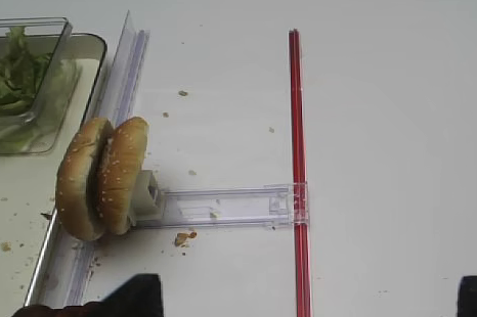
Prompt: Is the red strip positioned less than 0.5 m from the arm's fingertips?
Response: Yes.

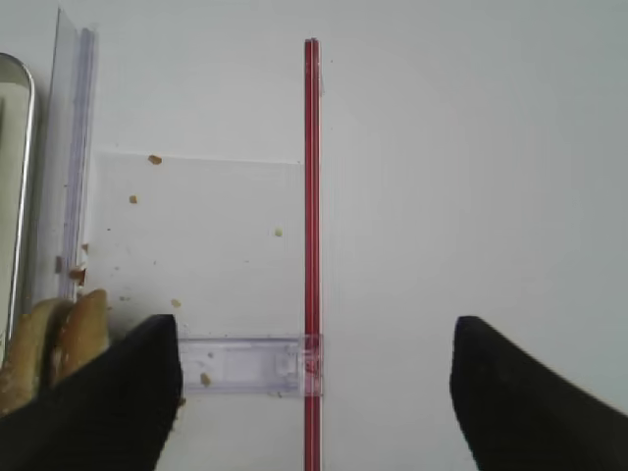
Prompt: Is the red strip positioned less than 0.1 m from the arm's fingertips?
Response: No.

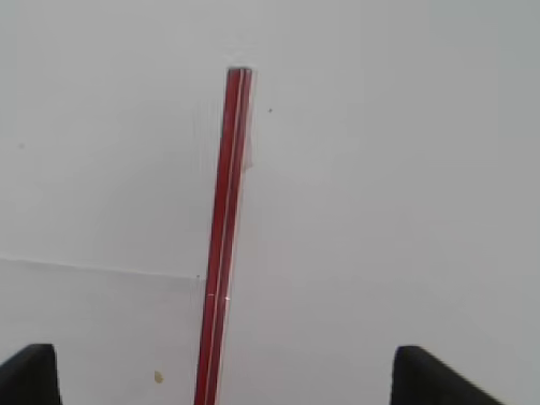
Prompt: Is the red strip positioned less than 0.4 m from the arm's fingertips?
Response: Yes.

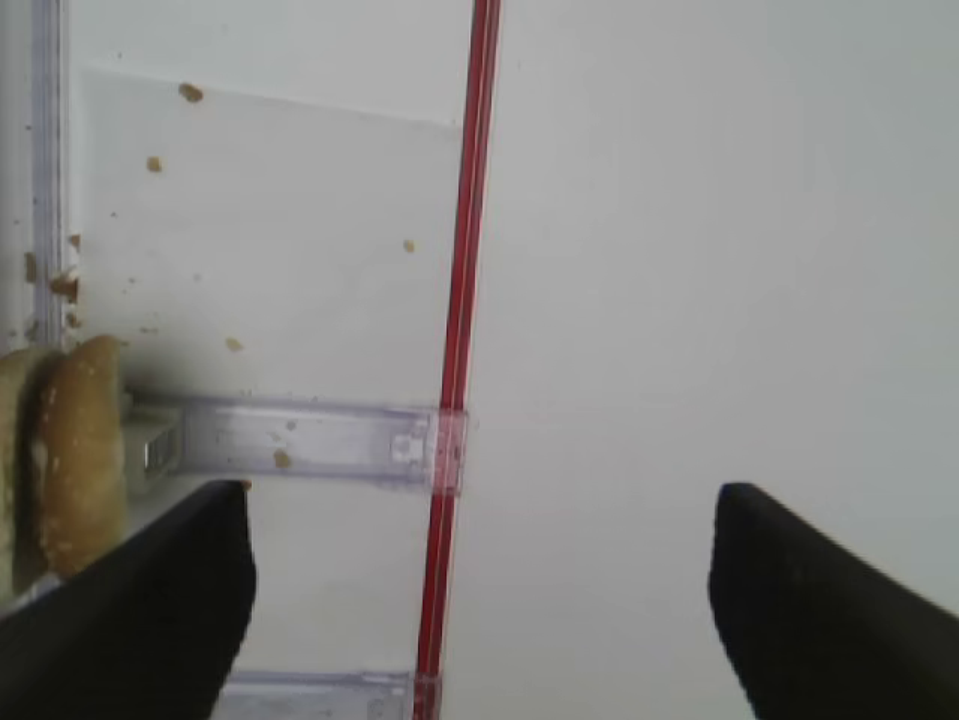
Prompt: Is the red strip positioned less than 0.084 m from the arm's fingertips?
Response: No.

